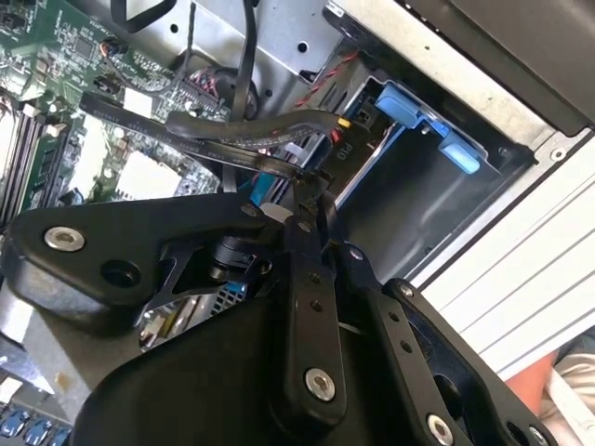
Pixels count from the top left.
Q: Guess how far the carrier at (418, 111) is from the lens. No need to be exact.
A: 0.14 m.
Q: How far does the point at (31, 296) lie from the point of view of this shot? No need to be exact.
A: That's 0.06 m.
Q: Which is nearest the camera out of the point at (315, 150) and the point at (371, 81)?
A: It's the point at (371, 81).
